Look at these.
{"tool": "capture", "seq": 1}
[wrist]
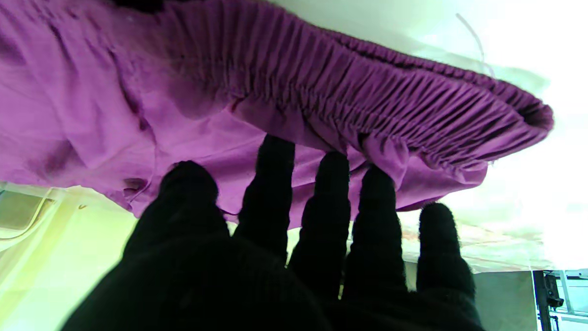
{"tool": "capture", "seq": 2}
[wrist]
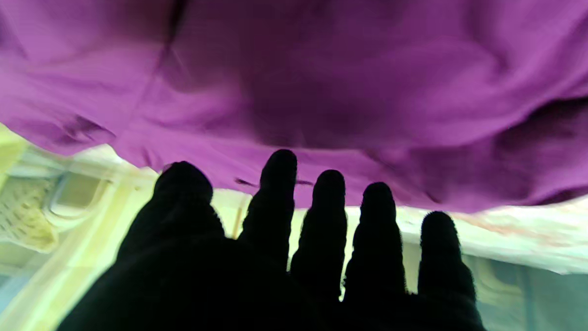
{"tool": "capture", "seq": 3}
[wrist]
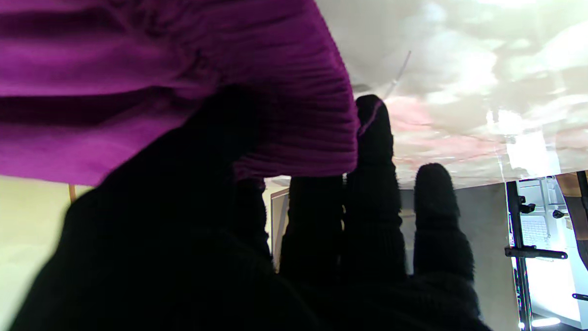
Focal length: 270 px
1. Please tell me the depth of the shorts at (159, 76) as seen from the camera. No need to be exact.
approximately 9 centimeters
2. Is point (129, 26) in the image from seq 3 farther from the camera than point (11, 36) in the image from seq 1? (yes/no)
no
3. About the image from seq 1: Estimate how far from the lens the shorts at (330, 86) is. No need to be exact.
approximately 9 centimeters
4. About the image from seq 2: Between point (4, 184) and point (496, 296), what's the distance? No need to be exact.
approximately 112 centimeters
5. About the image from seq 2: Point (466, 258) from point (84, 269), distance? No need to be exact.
approximately 85 centimeters
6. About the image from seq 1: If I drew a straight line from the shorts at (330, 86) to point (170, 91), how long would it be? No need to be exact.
approximately 7 centimeters
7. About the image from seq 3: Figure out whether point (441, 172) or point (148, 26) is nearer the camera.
point (148, 26)
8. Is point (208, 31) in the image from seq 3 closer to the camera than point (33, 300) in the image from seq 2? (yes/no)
yes
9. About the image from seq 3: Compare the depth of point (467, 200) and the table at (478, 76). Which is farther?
point (467, 200)
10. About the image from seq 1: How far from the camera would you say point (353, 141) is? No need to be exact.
approximately 11 centimeters
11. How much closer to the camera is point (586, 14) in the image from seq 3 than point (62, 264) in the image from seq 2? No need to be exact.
53 centimeters
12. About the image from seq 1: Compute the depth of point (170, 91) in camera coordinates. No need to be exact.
approximately 11 centimeters
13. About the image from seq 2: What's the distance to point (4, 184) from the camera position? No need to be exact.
approximately 64 centimeters
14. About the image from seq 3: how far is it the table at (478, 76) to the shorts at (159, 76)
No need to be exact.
approximately 13 centimeters
